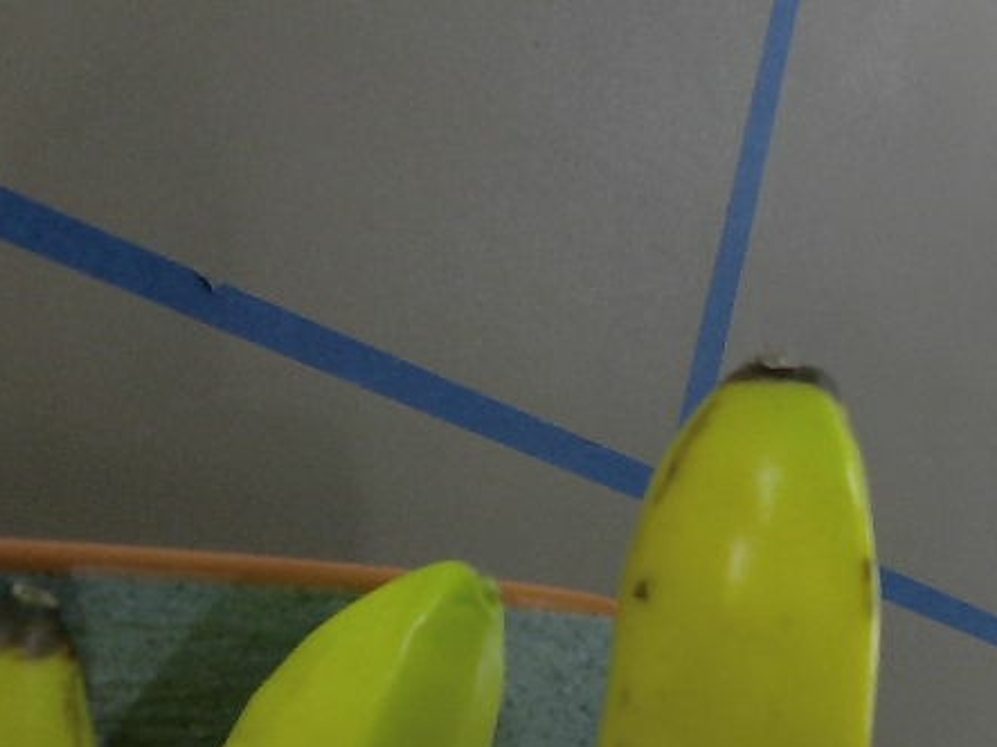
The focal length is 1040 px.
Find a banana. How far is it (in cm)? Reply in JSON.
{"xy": [732, 745], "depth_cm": 12.2}
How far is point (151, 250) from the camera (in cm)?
22.1
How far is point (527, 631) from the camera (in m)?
0.189
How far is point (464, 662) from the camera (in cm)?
15.7
